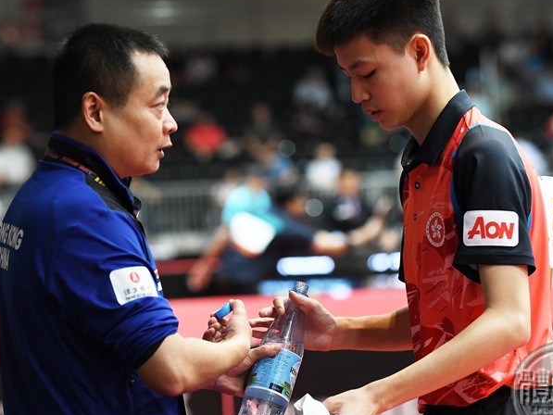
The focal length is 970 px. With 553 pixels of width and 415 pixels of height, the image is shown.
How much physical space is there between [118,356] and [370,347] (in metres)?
0.92

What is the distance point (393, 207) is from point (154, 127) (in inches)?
411

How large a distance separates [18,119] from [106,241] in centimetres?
1377

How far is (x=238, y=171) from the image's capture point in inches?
588

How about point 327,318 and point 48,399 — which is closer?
point 48,399

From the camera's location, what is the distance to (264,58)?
1912cm

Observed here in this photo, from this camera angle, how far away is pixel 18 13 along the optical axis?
759 inches

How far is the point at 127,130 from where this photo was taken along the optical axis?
2.49m

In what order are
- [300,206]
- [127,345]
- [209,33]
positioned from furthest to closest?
[209,33] > [300,206] > [127,345]

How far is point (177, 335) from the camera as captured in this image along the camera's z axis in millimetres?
2263

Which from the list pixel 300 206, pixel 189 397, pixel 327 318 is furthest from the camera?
pixel 300 206

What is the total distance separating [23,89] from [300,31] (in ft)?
20.0

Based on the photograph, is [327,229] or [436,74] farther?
[327,229]

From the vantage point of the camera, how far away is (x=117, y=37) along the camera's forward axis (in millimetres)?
2482

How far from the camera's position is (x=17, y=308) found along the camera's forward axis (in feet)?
7.74

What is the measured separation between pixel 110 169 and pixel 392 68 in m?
0.75

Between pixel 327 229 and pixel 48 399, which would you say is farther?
pixel 327 229

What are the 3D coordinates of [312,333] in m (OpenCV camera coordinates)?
(0.10, 0.37, 2.82)

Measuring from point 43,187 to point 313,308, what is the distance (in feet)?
2.75

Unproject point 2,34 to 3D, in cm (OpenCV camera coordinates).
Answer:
(-525, -331, 1853)

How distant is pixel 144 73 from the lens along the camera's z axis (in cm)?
249

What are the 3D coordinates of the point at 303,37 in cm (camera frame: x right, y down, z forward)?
(56, -355, 2036)

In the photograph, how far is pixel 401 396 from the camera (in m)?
2.21
